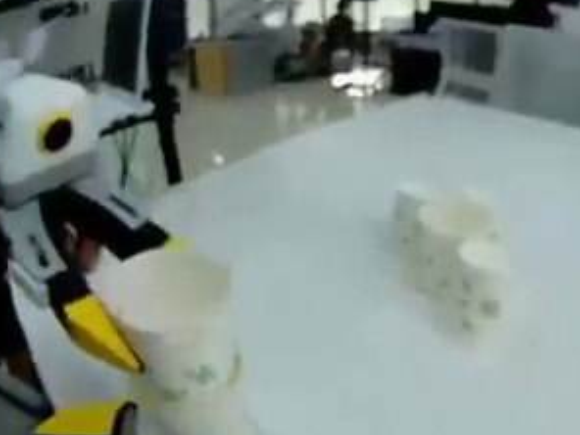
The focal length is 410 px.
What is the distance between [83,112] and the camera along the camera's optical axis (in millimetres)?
228

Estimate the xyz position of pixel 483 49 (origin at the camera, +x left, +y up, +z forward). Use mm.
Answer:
(-909, 839, 1766)

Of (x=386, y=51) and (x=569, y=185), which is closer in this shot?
(x=569, y=185)

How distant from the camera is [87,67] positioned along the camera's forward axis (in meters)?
5.403

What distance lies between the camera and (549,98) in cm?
98.0

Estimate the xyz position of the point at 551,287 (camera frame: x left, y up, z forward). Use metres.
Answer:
(-0.279, -0.076, 0.381)

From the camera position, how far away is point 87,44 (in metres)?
5.313

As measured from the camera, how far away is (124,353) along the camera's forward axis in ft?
0.630

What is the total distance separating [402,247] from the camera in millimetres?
453

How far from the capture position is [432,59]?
3937mm

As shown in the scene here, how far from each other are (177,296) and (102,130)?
46.9 cm

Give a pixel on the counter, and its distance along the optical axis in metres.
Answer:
(549,418), 0.247 metres

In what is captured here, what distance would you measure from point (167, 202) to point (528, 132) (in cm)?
81.7

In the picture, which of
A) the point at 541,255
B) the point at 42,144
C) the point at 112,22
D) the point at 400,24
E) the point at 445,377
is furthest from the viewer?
the point at 400,24

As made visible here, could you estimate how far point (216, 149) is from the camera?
11.436 feet

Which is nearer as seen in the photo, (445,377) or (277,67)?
(445,377)

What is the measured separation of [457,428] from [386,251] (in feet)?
0.823

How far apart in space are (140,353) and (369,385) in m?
0.196
